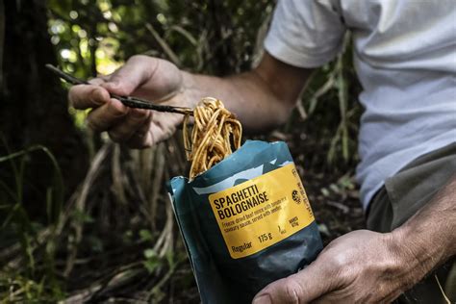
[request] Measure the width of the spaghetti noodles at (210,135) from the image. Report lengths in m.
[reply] ~0.064 metres.
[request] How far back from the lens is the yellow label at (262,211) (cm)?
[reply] ~94.6 centimetres.
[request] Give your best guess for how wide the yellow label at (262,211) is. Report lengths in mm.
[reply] ~95 millimetres.
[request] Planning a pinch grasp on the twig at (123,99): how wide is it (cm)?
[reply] ~0.7 centimetres.
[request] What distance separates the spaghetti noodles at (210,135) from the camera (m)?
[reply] ~0.984 metres.
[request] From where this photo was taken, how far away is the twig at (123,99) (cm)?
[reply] ~109.0 centimetres.
